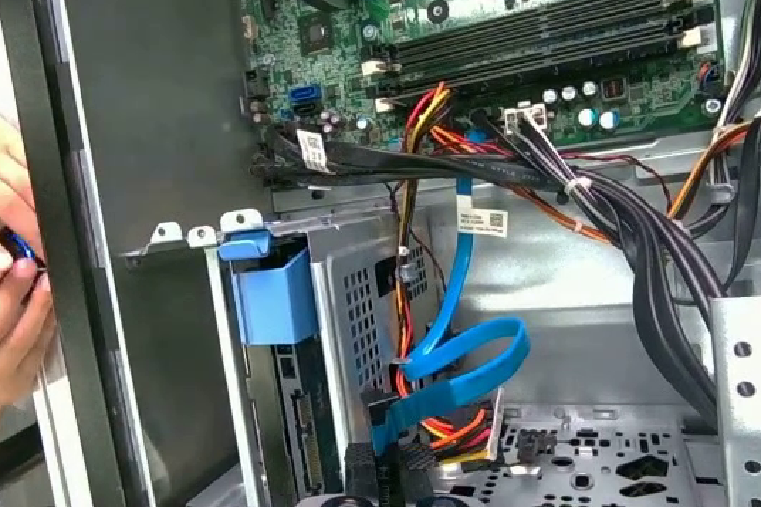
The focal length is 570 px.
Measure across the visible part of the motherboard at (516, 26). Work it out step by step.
Actual size: about 24.5 cm
Edge pixels: (243, 26), (716, 26)
Size in the image = 716 - 243 = 473 px
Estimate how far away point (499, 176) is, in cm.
23.7
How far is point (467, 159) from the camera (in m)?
0.238
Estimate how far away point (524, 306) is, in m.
0.313
